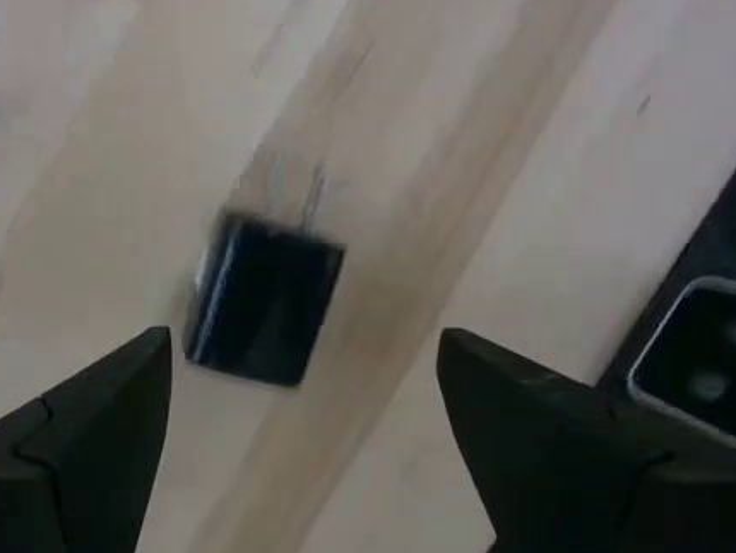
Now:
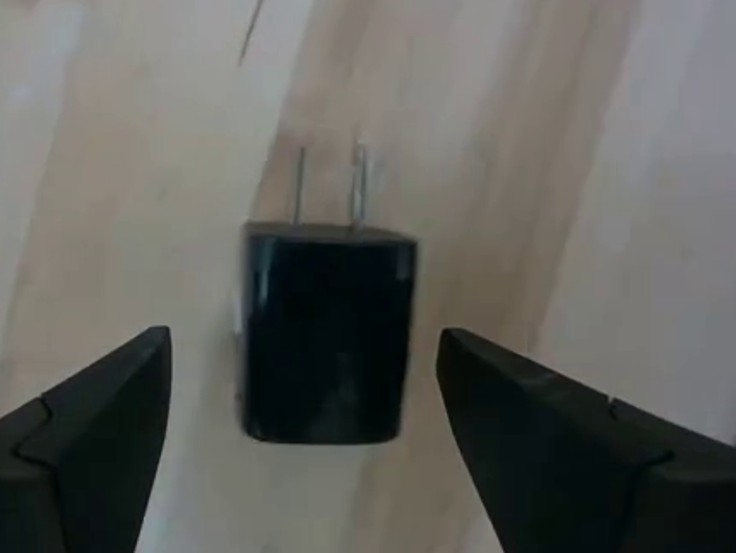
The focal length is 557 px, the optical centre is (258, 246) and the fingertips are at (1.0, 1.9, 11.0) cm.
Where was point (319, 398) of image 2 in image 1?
[249, 342]
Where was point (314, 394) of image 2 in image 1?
[246, 339]
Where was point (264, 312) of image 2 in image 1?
[224, 273]
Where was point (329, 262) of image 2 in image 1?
[280, 247]
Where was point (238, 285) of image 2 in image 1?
[206, 250]
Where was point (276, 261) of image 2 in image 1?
[242, 236]
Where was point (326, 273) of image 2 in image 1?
[276, 254]
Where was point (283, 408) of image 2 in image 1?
[219, 349]
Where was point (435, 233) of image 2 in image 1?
[361, 246]
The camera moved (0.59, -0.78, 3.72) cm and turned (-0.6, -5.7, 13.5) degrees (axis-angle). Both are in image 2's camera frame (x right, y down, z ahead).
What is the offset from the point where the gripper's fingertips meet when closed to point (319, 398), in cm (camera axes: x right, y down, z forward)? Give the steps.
In image 1: (249, 342)
Lens distortion: small
Corrected for the turn = (249, 342) rotated by (0.6, 5.7, -13.5) degrees = (326, 329)
Disparity in y = 329 - 398 = -69 px
Pixels from centre = 329 - 246 = 83 px
Depth = (focal length × move down - pixels from centre × move ahead) / disparity = (557 × (-0.78) - 83 × 3.72) / (-69) = (-434.46 - 308.76) / (-69) = -743.22 / (-69) = 10.8 cm
Right of the camera = (x - centre x) × depth / focal length = (319 - 258) × 10.8 / 557 = 1.2 cm
Down from the camera = (y - centre y) × depth / focal length = (398 - 246) × 10.8 / 557 = 2.9 cm
From the fingertips = (right, down, depth) - fingertips = (1.2, 2.9, 10.8) - (1.0, 1.9, 11.0) = (0.2, 1.0, -0.2) cm
Between the fingers? yes
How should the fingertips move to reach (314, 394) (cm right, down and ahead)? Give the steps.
In image 1: (246, 339)
Lens distortion: small
Corrected for the turn = (246, 339) rotated by (0.6, 5.7, -13.5) degrees = (322, 327)
Disparity in y = 327 - 394 = -67 px
Pixels from centre = 327 - 246 = 81 px
Depth = (focal length × move down - pixels from centre × move ahead) / disparity = (557 × (-0.78) - 81 × 3.72) / (-67) = (-434.46 - 301.32) / (-67) = -735.78 / (-67) = 11.0 cm
Right of the camera = (x - centre x) × depth / focal length = (314 - 258) × 11.0 / 557 = 1.1 cm
Down from the camera = (y - centre y) × depth / focal length = (394 - 246) × 11.0 / 557 = 2.9 cm
From the fingertips = (right, down, depth) - fingertips = (1.1, 2.9, 11.0) - (1.0, 1.9, 11.0) = (0.1, 1.0, 0.0) cm
Between the fingers? yes
